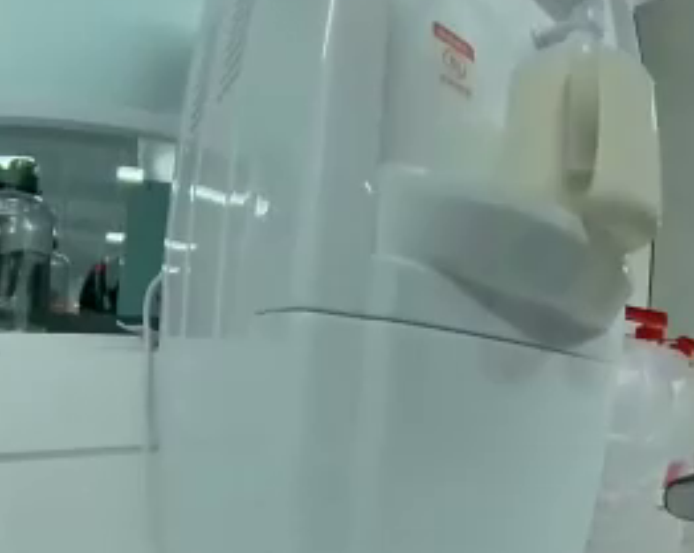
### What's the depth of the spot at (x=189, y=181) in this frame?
It's 30.3 centimetres away.

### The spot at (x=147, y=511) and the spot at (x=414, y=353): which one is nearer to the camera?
Pretty sure it's the spot at (x=414, y=353).

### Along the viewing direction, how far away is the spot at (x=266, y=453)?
I'd estimate 13.3 centimetres.

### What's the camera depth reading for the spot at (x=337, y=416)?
It's about 12.7 centimetres away.

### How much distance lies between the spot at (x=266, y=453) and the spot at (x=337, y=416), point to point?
I'd say 3.2 centimetres.

